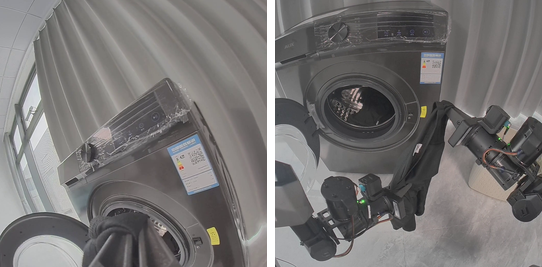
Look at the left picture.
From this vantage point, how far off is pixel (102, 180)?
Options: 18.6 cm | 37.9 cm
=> 37.9 cm
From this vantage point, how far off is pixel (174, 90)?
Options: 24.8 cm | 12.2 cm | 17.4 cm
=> 24.8 cm
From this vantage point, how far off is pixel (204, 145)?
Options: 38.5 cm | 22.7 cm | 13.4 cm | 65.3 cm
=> 22.7 cm
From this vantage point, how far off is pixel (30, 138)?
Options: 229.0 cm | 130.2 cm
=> 229.0 cm
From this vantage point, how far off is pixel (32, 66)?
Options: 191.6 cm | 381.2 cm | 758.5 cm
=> 191.6 cm
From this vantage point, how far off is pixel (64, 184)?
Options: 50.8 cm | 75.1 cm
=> 50.8 cm
